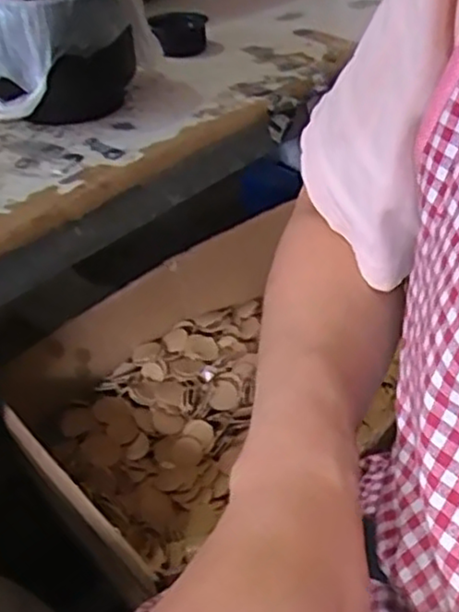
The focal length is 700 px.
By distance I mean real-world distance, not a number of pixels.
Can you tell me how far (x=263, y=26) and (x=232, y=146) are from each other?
318 millimetres

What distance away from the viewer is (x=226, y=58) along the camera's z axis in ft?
2.704

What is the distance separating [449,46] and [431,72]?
1.1 cm

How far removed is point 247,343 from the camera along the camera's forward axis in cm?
78.4

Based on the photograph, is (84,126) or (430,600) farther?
(84,126)

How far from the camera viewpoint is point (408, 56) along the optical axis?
29.0cm

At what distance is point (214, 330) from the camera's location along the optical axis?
803 mm

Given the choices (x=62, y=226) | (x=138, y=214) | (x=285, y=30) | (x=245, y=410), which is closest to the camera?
(x=62, y=226)

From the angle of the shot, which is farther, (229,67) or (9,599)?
(229,67)

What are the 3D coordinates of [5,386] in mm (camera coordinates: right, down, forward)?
(-210, 76, 665)

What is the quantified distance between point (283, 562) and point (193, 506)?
0.439 m

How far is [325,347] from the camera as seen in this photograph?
32.1 centimetres

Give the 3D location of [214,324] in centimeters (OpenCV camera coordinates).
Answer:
(-1.7, 2.2, 80.7)

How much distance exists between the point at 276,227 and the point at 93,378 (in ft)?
0.941

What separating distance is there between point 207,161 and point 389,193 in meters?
0.357

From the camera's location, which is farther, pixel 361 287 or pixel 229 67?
pixel 229 67

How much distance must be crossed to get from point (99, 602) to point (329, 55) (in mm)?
671

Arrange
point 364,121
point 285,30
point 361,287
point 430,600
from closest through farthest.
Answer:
point 430,600 < point 364,121 < point 361,287 < point 285,30

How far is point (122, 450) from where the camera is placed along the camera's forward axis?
693mm

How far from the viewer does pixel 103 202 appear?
57.4 centimetres

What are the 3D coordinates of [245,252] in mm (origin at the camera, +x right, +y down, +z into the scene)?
(19, -63, 835)

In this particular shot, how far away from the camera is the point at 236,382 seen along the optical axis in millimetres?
742

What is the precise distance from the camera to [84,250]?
57.9 centimetres
